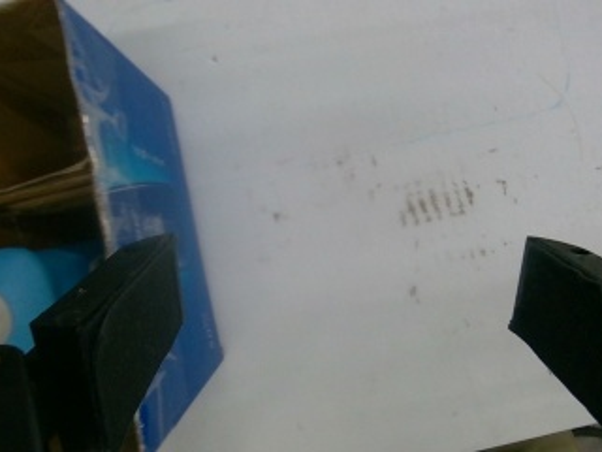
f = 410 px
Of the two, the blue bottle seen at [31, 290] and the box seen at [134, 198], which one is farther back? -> The box
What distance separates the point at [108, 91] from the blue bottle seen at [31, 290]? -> 11.8 cm
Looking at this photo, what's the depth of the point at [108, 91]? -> 23.9 cm
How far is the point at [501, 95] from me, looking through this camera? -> 38.0 cm
